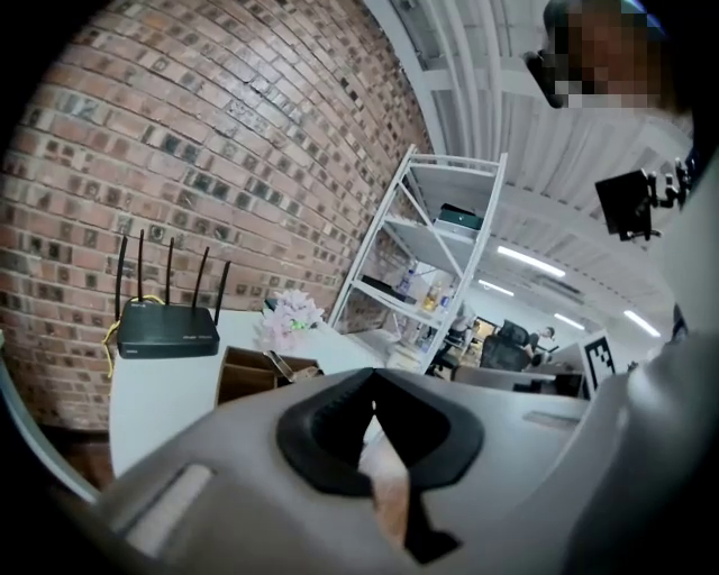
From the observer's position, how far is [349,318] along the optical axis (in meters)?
1.246

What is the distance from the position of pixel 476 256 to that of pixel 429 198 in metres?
0.816

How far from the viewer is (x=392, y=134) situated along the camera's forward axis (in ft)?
2.613

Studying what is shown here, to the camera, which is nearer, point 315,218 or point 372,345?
point 315,218

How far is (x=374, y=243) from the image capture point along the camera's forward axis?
1.109 meters

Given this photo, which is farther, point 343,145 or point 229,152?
point 343,145

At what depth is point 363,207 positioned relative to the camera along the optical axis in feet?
2.917

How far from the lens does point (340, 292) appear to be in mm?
984

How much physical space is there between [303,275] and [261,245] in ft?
0.833

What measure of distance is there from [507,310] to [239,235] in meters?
6.153

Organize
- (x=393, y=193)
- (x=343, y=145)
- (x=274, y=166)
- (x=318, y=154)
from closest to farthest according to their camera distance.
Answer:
(x=274, y=166) < (x=318, y=154) < (x=343, y=145) < (x=393, y=193)

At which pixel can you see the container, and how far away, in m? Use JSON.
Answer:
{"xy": [249, 372], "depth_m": 0.240}

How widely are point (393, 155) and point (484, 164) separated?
20.91 inches

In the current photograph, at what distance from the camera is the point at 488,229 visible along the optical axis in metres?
0.655

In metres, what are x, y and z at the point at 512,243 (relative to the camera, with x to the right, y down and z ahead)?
(3.202, -0.926, 2.918)

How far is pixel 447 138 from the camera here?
1443mm

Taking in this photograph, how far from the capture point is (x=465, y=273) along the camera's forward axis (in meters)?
0.676

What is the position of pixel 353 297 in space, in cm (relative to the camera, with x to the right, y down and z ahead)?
(-8.0, 7.8, 116.5)
